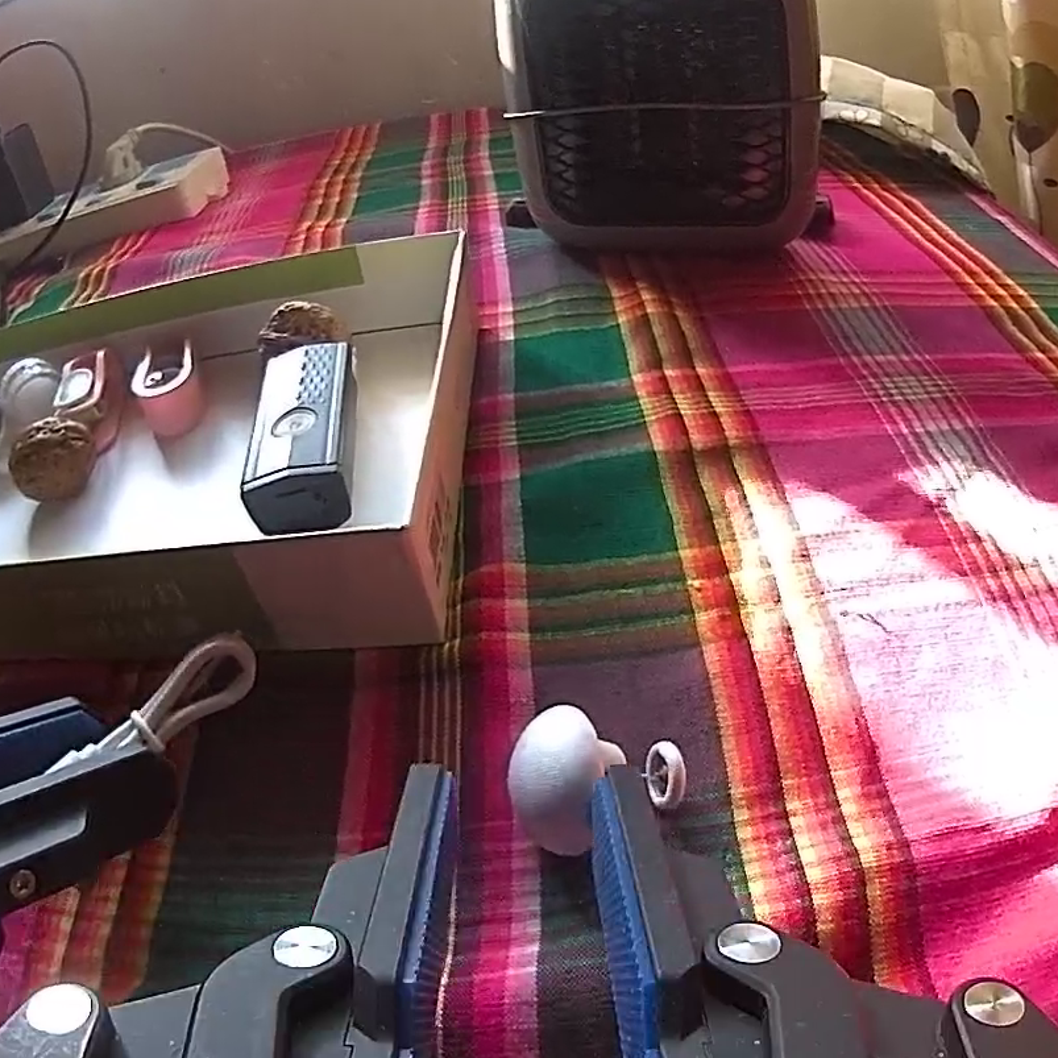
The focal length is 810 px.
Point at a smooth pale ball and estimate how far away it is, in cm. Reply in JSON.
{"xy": [554, 770], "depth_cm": 13.1}
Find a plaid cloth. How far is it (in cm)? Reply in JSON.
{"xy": [1015, 675], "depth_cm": 15.1}
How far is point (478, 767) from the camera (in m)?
0.156
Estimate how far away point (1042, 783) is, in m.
0.132
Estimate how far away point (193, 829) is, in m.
0.153
